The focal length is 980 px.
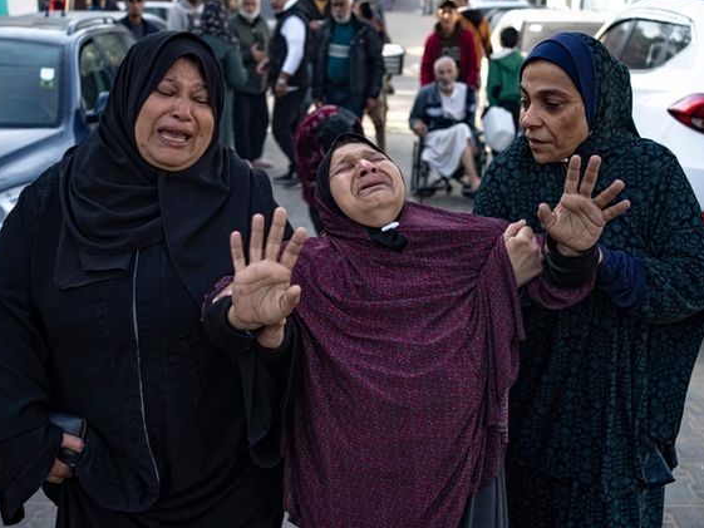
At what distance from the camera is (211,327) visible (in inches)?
82.7

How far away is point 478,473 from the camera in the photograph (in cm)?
226

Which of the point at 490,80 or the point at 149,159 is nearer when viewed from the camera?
the point at 149,159

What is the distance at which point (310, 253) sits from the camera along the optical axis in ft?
7.49

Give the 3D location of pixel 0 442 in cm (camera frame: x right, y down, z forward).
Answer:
(-81, 41, 228)

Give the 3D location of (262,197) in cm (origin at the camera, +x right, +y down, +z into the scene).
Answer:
(-22, -17, 248)

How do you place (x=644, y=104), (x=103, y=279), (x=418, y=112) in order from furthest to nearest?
(x=418, y=112) → (x=644, y=104) → (x=103, y=279)

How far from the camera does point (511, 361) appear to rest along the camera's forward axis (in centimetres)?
226

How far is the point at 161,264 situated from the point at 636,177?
117 cm

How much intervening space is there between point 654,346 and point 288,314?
1002 millimetres

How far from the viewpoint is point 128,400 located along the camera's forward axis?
230 centimetres

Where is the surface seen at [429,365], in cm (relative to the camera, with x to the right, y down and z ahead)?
(17, 22, 215)

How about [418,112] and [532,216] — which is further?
[418,112]

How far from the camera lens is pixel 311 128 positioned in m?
3.65

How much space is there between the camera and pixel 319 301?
2.21 metres

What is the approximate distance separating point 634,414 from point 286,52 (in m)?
8.28

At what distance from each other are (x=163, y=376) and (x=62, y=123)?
14.9 ft

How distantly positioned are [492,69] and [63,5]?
14.1 ft

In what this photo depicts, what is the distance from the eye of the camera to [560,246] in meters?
2.15

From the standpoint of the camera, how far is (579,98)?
93.2 inches

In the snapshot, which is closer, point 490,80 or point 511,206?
point 511,206

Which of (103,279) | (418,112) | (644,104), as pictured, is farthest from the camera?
(418,112)

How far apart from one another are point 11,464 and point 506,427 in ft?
3.76
